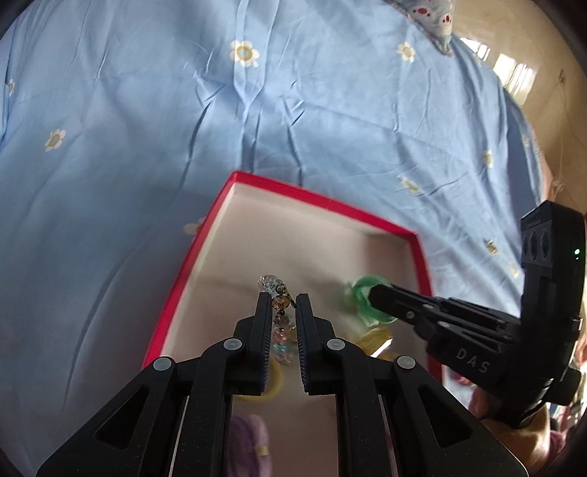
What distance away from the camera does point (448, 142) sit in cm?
38.5

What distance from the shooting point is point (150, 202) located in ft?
0.66

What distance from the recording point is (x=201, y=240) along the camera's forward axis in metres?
0.16

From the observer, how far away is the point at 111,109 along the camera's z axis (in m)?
0.22

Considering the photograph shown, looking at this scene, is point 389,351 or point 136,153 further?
point 136,153

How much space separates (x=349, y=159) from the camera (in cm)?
32.2

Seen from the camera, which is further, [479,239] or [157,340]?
[479,239]

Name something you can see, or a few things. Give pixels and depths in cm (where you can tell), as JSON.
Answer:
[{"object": "yellow ring", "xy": [272, 385]}, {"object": "blue flowered bedspread", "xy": [180, 107], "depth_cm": 25.5}, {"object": "pastel beaded bracelet", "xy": [280, 295]}, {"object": "amber-yellow bangle", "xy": [374, 341]}, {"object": "red box", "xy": [203, 235], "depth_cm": 16.2}, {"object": "patterned pillow", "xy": [432, 14]}]

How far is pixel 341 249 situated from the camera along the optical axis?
0.22m

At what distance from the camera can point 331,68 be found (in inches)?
11.93

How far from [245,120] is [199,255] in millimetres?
226

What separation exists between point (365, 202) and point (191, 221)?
0.19 meters

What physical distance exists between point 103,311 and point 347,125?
394 mm

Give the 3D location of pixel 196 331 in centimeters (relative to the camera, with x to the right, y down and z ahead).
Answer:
(-6.5, 6.2, 13.6)

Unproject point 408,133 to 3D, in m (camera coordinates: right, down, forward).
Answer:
(0.219, -0.199, 0.368)

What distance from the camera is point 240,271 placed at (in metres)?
0.18

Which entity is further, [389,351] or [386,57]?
[386,57]

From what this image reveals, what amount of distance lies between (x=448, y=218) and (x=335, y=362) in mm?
347
